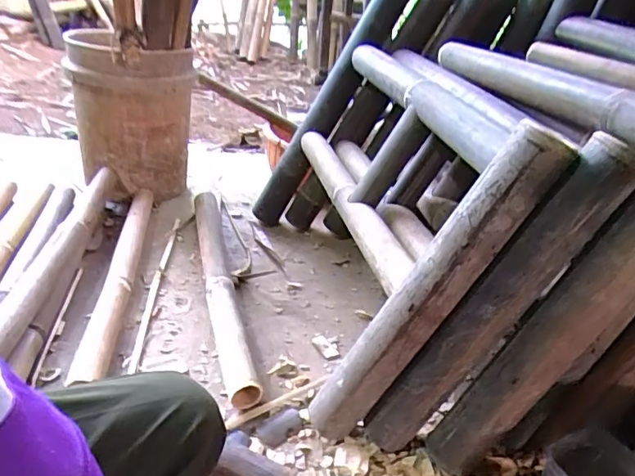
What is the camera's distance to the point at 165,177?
1.247 metres

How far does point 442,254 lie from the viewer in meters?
0.646

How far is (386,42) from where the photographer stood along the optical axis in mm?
1102

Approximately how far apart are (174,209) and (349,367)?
69.4 cm

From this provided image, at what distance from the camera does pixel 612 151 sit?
578 mm

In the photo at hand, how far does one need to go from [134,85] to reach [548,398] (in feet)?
3.169

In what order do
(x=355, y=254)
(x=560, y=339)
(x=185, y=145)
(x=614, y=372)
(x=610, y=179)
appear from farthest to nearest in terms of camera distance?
(x=185, y=145) > (x=355, y=254) > (x=614, y=372) > (x=560, y=339) > (x=610, y=179)

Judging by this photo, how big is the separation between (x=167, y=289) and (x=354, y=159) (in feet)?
1.531

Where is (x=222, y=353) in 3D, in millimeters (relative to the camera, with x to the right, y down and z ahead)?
(-154, 189, 864)

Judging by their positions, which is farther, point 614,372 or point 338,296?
point 338,296

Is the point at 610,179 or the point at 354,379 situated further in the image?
the point at 354,379

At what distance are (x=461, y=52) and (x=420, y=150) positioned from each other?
0.180 m

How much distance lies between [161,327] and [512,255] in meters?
0.593

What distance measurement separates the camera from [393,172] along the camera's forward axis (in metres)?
0.900

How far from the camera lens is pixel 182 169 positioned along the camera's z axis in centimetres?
134.8

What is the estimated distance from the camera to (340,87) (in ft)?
3.574

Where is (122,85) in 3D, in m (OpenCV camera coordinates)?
(-0.403, -0.315, 1.096)

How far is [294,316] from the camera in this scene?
0.992 metres

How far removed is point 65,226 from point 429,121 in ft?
2.169

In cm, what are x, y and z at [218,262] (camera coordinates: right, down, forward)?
(-18.9, 4.8, 101.5)

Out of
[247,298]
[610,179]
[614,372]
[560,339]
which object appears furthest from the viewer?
[247,298]

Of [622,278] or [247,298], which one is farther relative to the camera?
[247,298]

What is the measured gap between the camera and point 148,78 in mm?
1121
